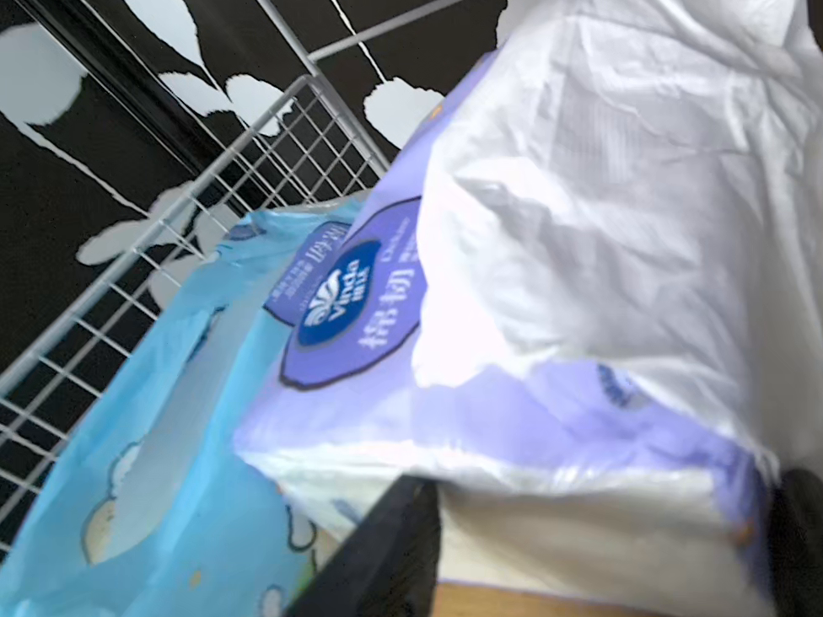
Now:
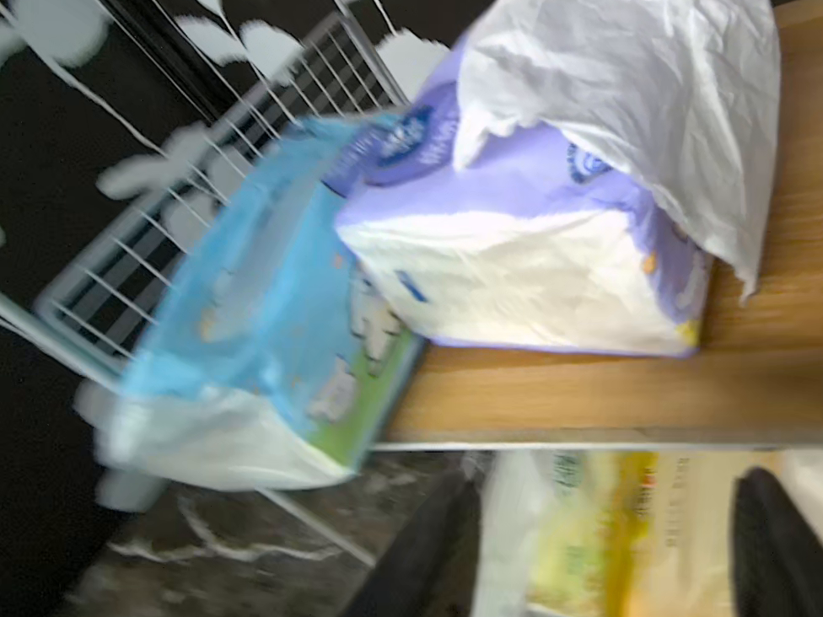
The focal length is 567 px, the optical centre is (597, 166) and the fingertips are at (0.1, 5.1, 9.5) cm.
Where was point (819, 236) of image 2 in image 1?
out of view
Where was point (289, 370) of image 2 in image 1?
out of view
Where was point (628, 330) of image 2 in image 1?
[694, 597]
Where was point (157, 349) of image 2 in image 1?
[7, 596]
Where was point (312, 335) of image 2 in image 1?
[221, 580]
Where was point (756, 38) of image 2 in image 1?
out of view
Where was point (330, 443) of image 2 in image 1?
out of view
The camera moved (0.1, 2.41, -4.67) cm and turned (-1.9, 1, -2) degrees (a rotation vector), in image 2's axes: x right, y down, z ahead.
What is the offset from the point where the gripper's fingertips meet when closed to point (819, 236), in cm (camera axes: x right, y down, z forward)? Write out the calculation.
Match in image 1: out of view, so can't triangulate
Depth ≈ 16.2 cm
Right of the camera = (x - centre x) · depth / focal length = (819 - 597) · 16.2 / 567 = 6.3 cm
Down from the camera = (y - centre y) · depth / focal length = (236 - 166) · 16.2 / 567 = 2.0 cm
Offset = (right, down, depth) - fingertips = (6.3, 2.0, 16.2) - (0.1, 5.1, 9.5) = (6.2, -3.1, 6.7) cm
Would the fingertips close on that exact spot? no
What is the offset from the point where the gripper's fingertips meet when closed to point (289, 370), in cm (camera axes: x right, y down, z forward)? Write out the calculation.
Match in image 1: out of view, so can't triangulate
Depth ≈ 15.1 cm
Right of the camera ≈ -8.2 cm
Down from the camera ≈ 5.1 cm
Offset = (right, down, depth) - fingertips = (-8.2, 5.1, 15.1) - (0.1, 5.1, 9.5) = (-8.3, 0.0, 5.6) cm
Would the fingertips close on that exact spot? no
